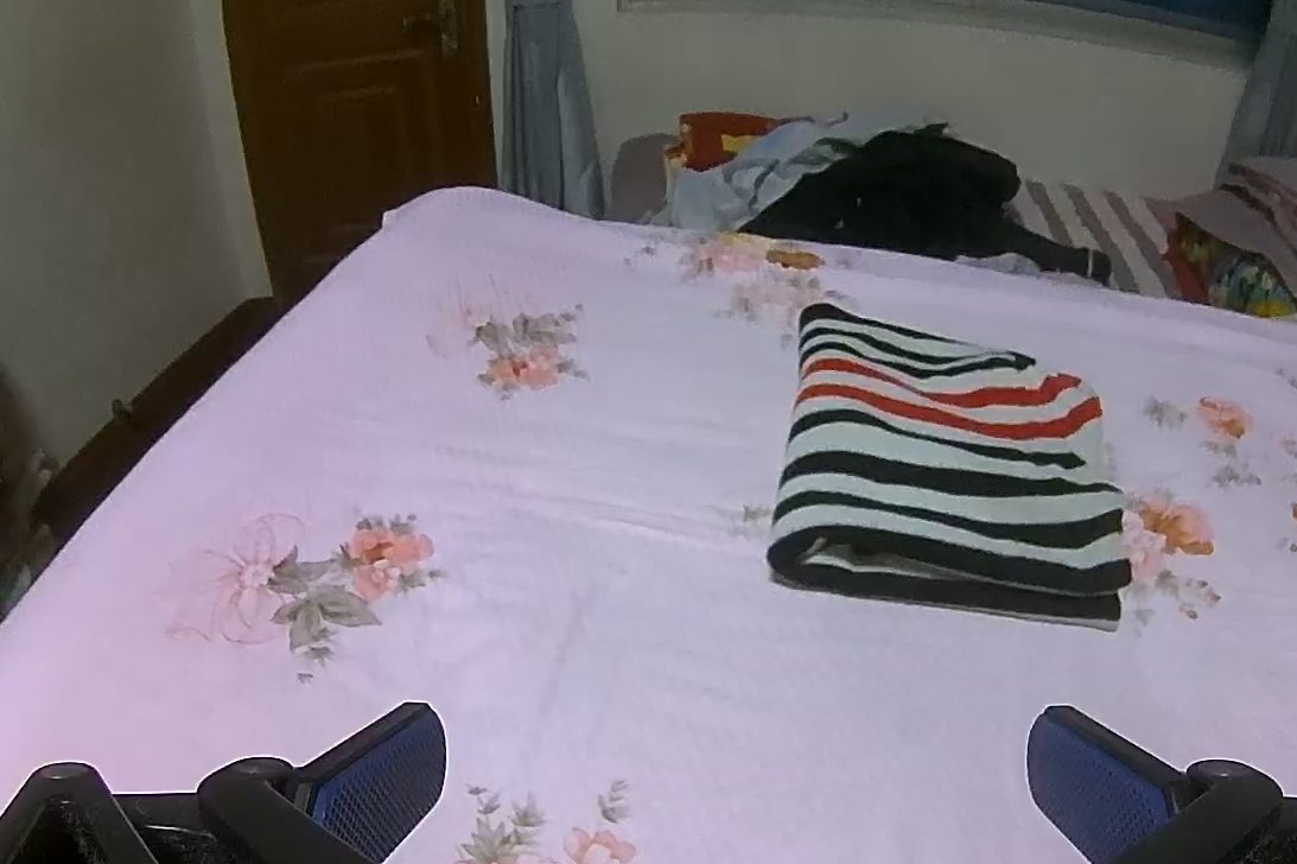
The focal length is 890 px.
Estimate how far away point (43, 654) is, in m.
0.416
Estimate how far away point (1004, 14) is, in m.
1.857
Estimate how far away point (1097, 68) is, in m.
1.875
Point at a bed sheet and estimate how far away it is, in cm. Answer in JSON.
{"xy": [528, 534], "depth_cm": 54.0}
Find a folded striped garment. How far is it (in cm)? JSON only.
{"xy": [949, 469], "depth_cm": 54.5}
